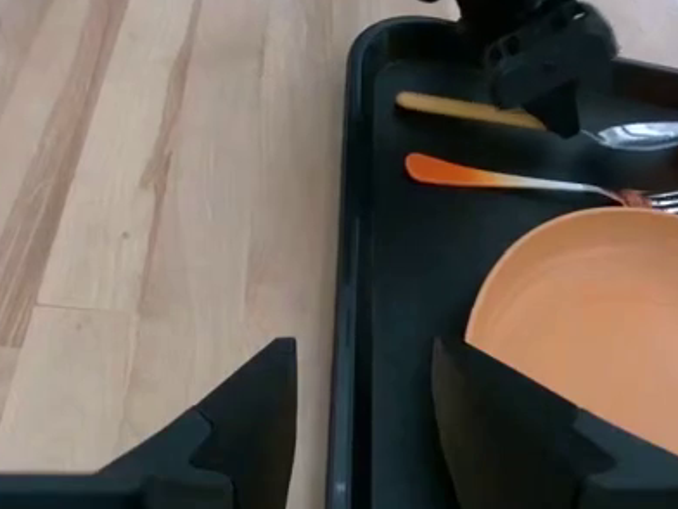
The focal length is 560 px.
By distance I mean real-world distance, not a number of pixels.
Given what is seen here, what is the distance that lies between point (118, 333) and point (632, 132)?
0.353m

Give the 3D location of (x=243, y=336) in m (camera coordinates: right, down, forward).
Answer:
(-0.045, 0.038, 0.256)

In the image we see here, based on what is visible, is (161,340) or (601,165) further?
(601,165)

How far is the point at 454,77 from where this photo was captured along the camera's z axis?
395 millimetres

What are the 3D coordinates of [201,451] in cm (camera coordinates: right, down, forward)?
(-1.5, 2.2, 6.2)

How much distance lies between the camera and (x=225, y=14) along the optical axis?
0.382 metres

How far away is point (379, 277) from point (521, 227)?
0.324 feet

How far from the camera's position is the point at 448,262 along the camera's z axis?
30.6 centimetres

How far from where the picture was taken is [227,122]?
0.327 metres

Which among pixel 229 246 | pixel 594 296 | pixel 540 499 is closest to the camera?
pixel 540 499

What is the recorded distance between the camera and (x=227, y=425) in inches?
2.69

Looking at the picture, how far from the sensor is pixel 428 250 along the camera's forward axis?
0.307 meters

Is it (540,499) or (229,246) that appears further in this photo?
(229,246)

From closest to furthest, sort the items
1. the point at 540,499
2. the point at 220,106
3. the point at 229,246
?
the point at 540,499, the point at 229,246, the point at 220,106

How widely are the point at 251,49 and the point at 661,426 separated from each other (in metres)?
0.318

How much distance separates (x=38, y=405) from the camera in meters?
0.220

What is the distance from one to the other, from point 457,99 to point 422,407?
0.218 m

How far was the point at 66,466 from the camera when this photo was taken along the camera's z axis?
211 mm

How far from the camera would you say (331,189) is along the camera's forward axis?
316mm

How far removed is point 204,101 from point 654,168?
29.9 cm

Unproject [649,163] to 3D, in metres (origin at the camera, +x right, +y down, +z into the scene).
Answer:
(0.210, -0.061, 0.391)

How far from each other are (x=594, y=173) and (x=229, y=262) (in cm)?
24.6

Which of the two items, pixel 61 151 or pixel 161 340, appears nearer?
pixel 161 340
